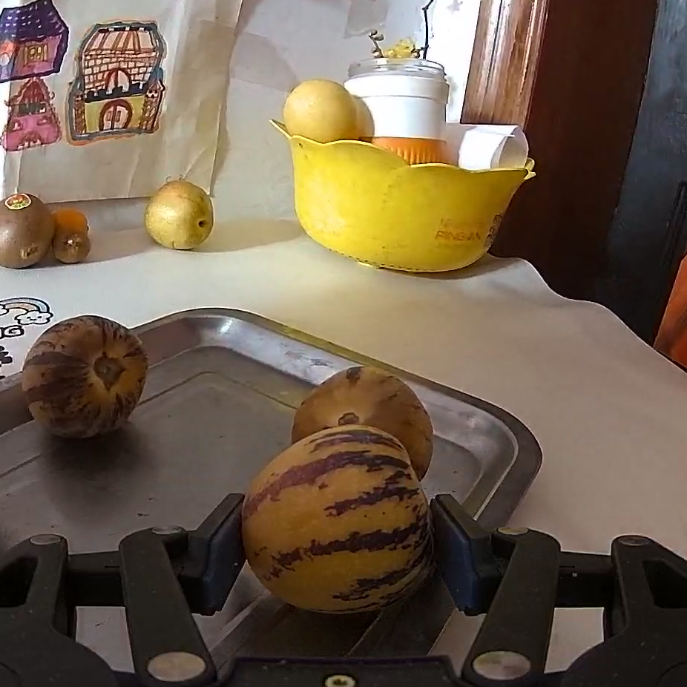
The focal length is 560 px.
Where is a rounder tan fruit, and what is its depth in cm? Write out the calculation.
Pixel: (364, 408)
Edges: (307, 396), (433, 434)
Apparent span = sqrt((433 - 307)^2 + (434 - 396)^2) = 132 px
Physical span ≈ 4.6 cm
Distance from the camera = focal length * physical span / apparent span = 560 * 4.6 / 132 = 19.5 cm
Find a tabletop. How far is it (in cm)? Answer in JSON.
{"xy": [594, 382], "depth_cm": 31.7}
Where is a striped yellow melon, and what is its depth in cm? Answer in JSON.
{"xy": [338, 519], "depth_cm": 11.1}
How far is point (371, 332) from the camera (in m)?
0.334
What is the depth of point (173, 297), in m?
0.343
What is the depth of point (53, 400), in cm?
18.4
